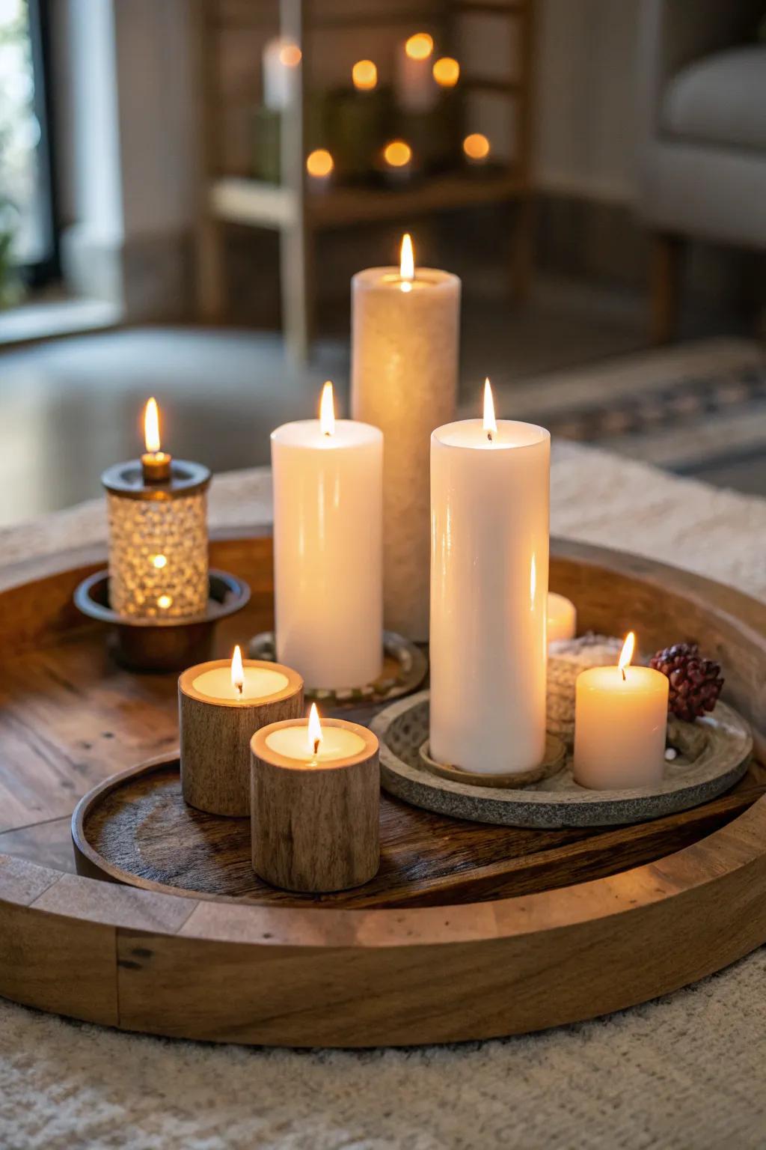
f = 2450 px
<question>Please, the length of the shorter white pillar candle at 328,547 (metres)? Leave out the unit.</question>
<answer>0.2</answer>
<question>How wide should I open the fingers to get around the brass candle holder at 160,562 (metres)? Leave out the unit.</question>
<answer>0.1</answer>
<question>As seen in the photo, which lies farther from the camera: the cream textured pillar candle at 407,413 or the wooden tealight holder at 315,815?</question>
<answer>cream textured pillar candle</answer>
